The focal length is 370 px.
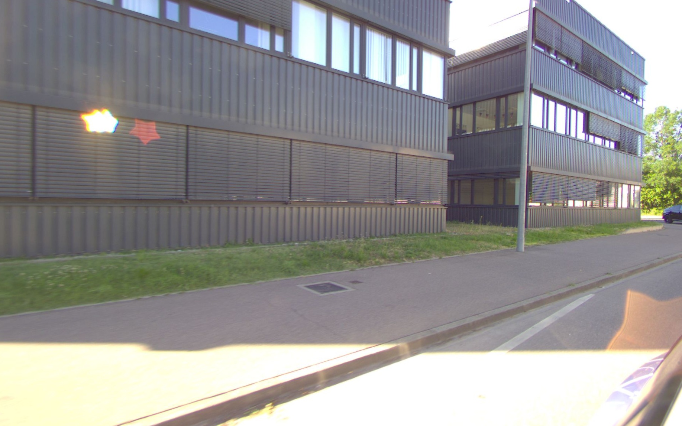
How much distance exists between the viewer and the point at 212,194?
802 centimetres

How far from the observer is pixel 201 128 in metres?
7.78

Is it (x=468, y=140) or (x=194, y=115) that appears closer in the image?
(x=194, y=115)

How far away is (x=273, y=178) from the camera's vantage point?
29.1ft

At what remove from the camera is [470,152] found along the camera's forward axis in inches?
751

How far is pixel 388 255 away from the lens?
28.4 ft

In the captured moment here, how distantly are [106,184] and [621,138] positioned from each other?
92.1 ft

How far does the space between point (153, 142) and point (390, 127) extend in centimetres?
676

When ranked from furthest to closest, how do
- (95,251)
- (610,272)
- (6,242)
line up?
(610,272) > (95,251) > (6,242)

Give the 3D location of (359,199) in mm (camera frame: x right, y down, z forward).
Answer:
(530, -379, 10538)

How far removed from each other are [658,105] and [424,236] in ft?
187

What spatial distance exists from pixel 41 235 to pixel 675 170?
65.2 metres

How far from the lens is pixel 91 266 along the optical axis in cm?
584

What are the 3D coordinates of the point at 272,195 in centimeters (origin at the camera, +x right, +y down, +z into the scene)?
(-165, -42, 890)

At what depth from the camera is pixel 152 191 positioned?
7269mm

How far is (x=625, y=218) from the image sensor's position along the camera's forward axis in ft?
80.0

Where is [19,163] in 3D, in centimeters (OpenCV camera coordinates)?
(-538, -79, 603)

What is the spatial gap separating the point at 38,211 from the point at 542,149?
18517mm

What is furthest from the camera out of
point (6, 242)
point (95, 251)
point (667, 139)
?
point (667, 139)

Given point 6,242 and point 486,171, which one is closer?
point 6,242

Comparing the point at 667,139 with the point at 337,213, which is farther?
the point at 667,139

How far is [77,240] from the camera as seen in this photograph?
6606 millimetres

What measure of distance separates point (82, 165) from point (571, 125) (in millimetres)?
21172
